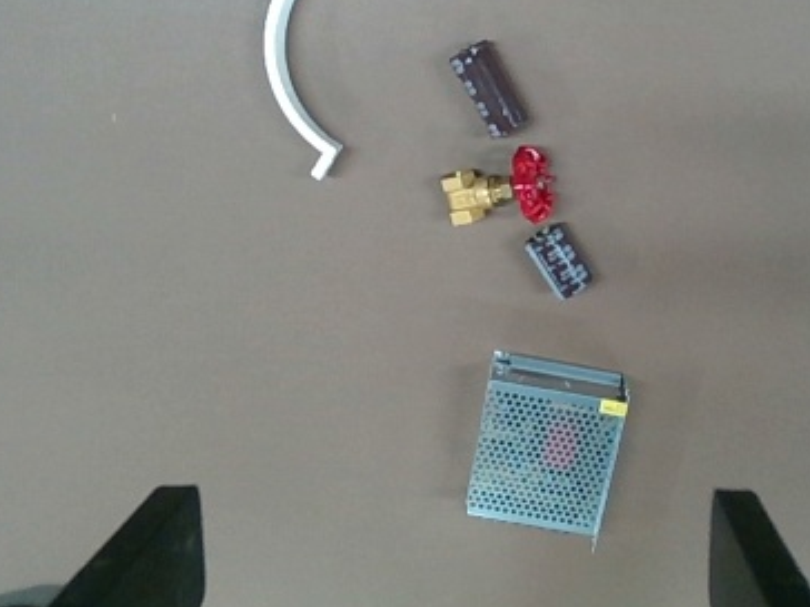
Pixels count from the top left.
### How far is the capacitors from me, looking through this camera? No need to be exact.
57 cm.

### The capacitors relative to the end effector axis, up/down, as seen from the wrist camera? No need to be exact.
11 cm up.

